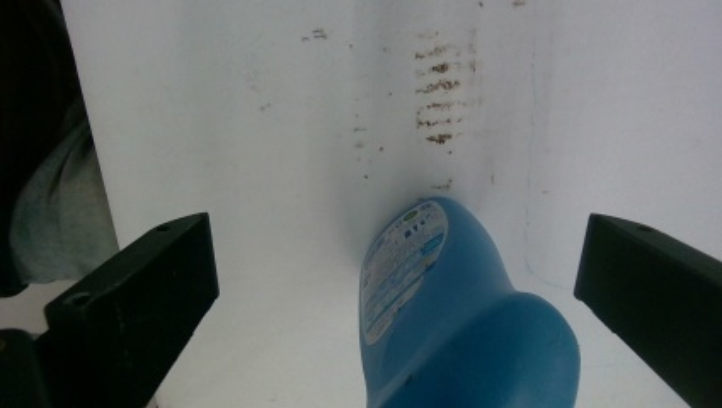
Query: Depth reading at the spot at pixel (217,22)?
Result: The camera sees the spot at pixel (217,22) at a depth of 0.234 m.
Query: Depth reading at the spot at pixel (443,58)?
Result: The camera sees the spot at pixel (443,58) at a depth of 0.237 m.
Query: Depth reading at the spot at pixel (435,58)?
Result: The camera sees the spot at pixel (435,58) at a depth of 0.237 m.
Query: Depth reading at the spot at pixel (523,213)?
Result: The camera sees the spot at pixel (523,213) at a depth of 0.263 m.
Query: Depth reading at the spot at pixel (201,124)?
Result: The camera sees the spot at pixel (201,124) at a depth of 0.250 m.
